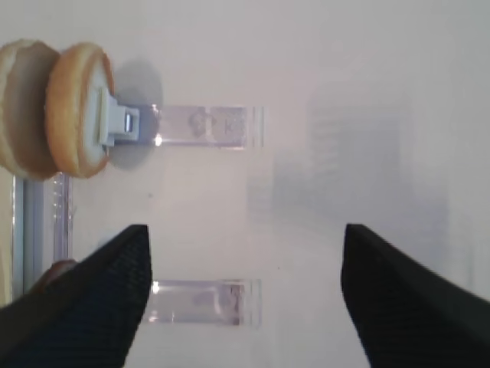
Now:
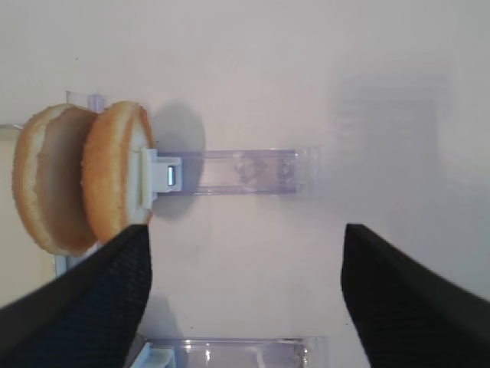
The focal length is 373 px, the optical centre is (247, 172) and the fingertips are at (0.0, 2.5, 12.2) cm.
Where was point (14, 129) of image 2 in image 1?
out of view
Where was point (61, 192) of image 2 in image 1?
[25, 115]
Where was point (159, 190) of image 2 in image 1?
[116, 128]
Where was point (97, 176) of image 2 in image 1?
[59, 98]
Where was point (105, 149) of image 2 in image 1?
[68, 74]
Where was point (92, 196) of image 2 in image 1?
[52, 117]
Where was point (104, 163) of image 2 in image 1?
[66, 86]
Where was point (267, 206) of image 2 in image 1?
[216, 161]
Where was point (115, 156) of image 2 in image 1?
[76, 81]
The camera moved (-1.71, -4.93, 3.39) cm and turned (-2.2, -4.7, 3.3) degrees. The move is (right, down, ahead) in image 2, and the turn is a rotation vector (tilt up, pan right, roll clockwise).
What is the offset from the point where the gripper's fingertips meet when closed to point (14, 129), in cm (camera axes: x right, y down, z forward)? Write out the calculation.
Same point in image 1: out of view, so can't triangulate
Depth by eye ≈ 29.1 cm
Right of the camera ≈ -17.9 cm
Down from the camera ≈ -3.3 cm
Offset = (right, down, depth) - fingertips = (-17.9, -3.3, 29.1) - (0.0, 2.5, 12.2) = (-17.9, -5.8, 16.9) cm
Between the fingers? no
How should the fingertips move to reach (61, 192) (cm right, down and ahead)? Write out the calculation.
Same point in image 1: (25, 115)
Lens distortion: small
Corrected for the turn = (25, 115) rotated by (2.2, 4.7, -3.3) degrees = (60, 115)
Disparity in y = 115 - 192 = -77 px
Pixels from centre = 115 - 172 = -57 px
Depth = (focal length * move down - pixels from centre * move ahead) / disparity = (373 * (-4.93) - (-57) * 3.39) / (-77) = (-1838.89 - (-193.23)) / (-77) = -1645.66 / (-77) = 21.4 cm
Right of the camera = (x - centre x) * depth / focal length = (61 - 247) * 21.4 / 373 = -10.7 cm
Down from the camera = (y - centre y) * depth / focal length = (192 - 172) * 21.4 / 373 = 1.1 cm
Offset = (right, down, depth) - fingertips = (-10.7, 1.1, 21.4) - (0.0, 2.5, 12.2) = (-10.7, -1.4, 9.2) cm
Between the fingers? no
